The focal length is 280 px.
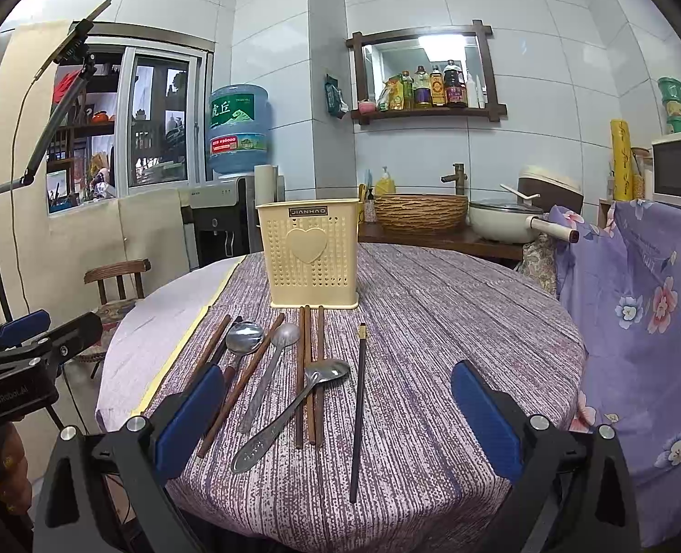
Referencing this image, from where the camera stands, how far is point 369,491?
0.137m

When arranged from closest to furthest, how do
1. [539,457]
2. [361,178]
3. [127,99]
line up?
1. [539,457]
2. [127,99]
3. [361,178]

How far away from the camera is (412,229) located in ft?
3.201

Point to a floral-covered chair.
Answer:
(634, 307)

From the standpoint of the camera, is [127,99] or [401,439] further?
[127,99]

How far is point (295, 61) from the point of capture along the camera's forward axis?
37.81 inches

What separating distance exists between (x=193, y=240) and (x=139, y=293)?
1.373ft

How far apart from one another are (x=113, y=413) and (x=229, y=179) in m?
0.947

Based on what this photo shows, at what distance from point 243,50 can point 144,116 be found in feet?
2.043

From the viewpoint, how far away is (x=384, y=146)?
131.0cm

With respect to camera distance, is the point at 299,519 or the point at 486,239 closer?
the point at 299,519

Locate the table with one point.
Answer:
[450, 329]

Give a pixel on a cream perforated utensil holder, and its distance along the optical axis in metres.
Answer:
(309, 254), 0.387 metres

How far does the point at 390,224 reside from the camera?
1.022m

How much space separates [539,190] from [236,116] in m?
1.195

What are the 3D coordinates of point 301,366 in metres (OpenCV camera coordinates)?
(-0.038, 0.089, 0.267)

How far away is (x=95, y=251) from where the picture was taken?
72.9cm

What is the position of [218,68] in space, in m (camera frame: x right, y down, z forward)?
(-0.616, -1.066, 1.047)

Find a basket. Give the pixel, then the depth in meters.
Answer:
(420, 212), 0.925 meters

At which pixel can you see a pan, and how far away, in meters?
(506,221), 0.759 meters

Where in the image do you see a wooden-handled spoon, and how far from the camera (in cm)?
[244, 339], 29.7 cm

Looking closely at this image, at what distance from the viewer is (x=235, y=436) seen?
0.594 feet

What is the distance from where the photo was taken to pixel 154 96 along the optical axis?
2.854 ft
